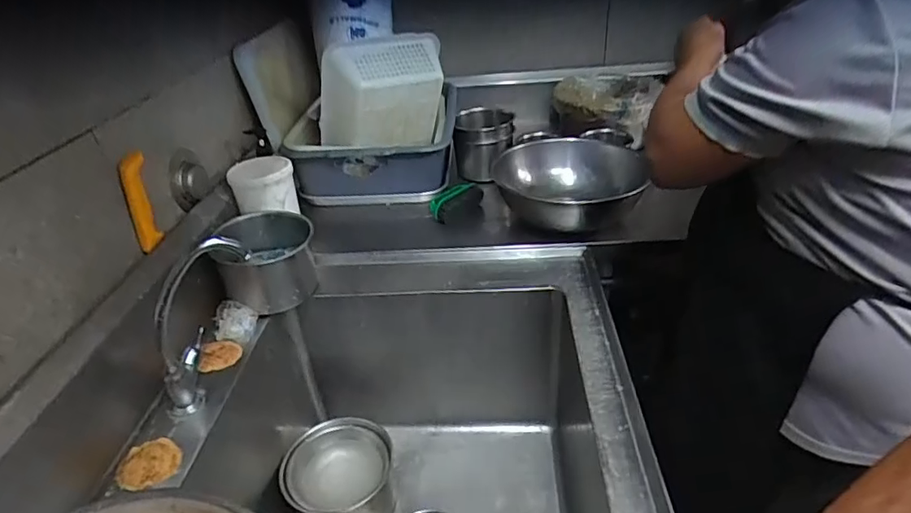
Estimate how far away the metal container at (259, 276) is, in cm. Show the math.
Edges: (208, 255), (313, 256)
Physical size ≈ 19.0 cm
Apparent size = √((313 − 208)² + (256 − 255)²) = 105 px
Focal length ≈ 530 px
Distance = focal length × physical size ÷ apparent size = 530 × 19.0 ÷ 105 = 95.9 cm
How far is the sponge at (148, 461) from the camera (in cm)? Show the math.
Edges: (114, 480), (182, 451)
Physical size ≈ 9.4 cm
Apparent size = √((182 − 114)² + (480 − 451)²) = 74 px
Distance = focal length × physical size ÷ apparent size = 530 × 9.4 ÷ 74 = 67.3 cm
